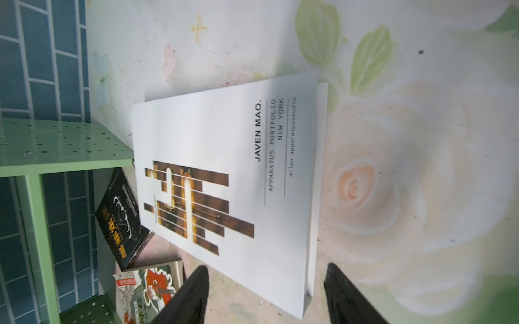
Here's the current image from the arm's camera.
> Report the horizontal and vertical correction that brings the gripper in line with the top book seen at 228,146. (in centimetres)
Left by 3.0 cm and up by 3.0 cm
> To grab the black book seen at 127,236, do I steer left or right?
Left
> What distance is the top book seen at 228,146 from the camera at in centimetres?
About 16.5 cm
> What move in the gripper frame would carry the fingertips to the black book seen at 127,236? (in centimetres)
Left by 27.6 cm, down by 19.6 cm and forward by 21.5 cm
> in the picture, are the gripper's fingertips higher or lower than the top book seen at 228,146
Lower
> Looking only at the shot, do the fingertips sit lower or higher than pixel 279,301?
Higher
